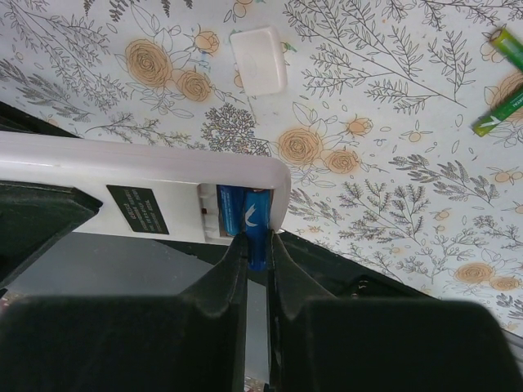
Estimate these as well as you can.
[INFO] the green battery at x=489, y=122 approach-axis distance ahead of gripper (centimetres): 12
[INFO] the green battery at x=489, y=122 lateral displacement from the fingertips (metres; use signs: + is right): 0.17
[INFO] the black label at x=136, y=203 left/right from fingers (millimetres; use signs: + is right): -48
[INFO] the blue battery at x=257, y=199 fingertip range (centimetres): 3
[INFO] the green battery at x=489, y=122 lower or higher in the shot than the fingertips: higher
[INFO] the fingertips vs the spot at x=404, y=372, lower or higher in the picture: higher
